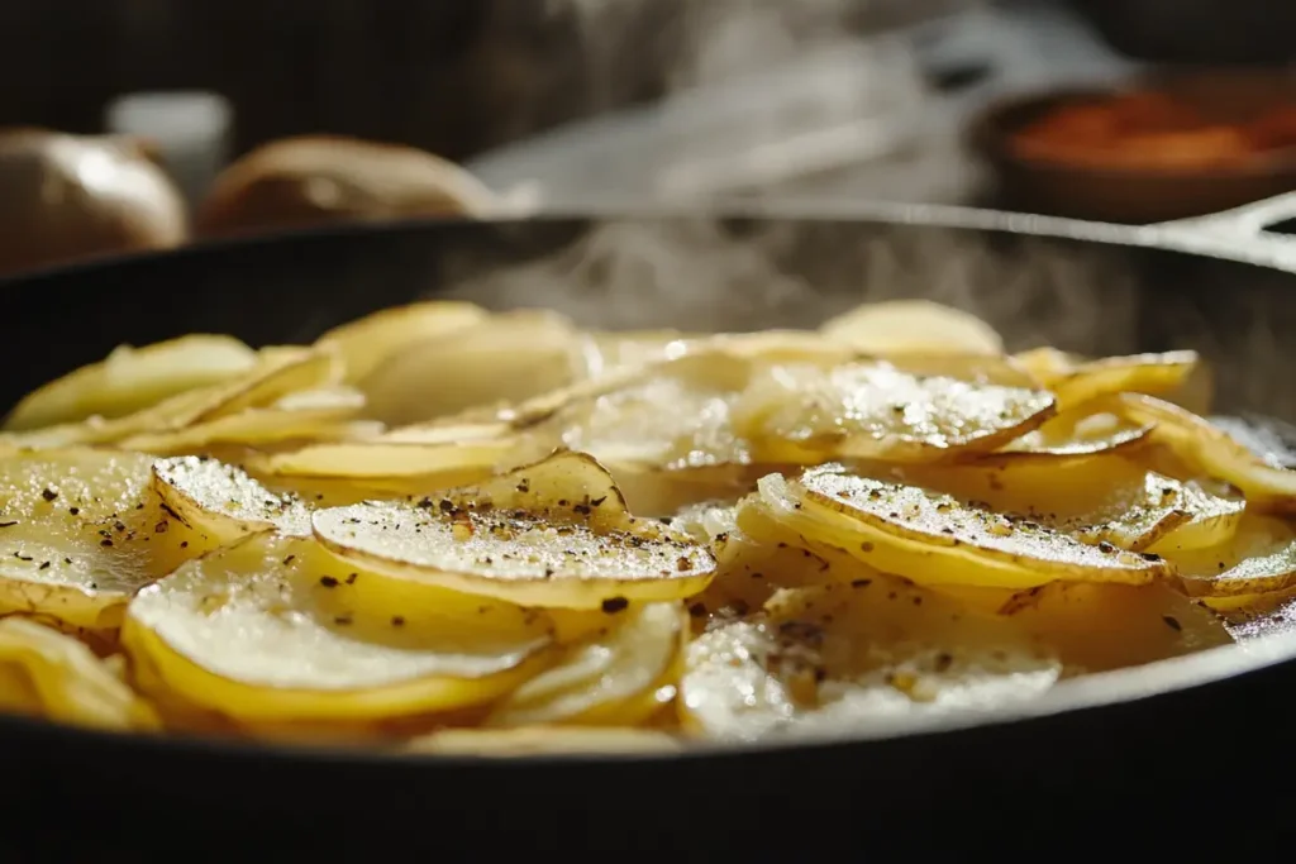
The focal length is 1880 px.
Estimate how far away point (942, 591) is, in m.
0.299
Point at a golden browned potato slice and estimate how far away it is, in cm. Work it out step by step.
Position in the image: (320, 638)
Endpoints: (125, 626), (542, 653)
Apparent span = √((542 − 125)² + (653 − 626)²) = 418 px
Physical span ≈ 6.2 cm
Distance from the camera = focal length × physical span / apparent span = 1880 × 6.2 / 418 = 27.9 cm
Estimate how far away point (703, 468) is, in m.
0.336
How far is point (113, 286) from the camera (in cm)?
40.8
